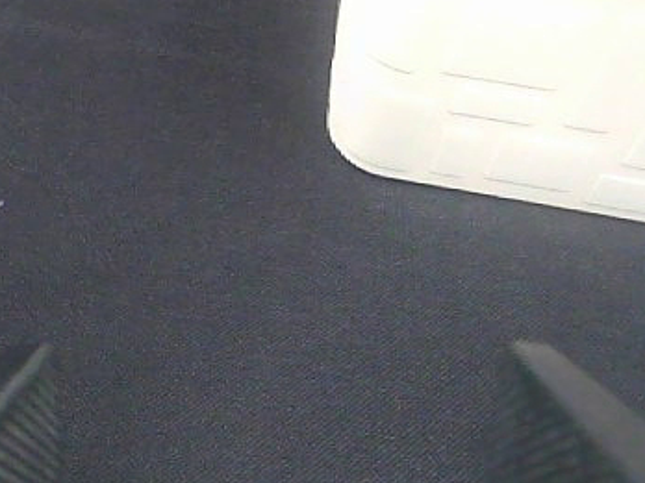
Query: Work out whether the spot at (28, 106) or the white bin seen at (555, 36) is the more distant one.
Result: spot at (28, 106)
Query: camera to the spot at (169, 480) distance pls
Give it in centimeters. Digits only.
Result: 36.2
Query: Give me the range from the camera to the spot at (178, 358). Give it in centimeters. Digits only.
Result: 39.0
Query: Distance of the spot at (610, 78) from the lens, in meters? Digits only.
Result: 0.366
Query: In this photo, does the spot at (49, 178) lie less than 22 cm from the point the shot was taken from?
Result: no
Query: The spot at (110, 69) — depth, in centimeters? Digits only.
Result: 47.5
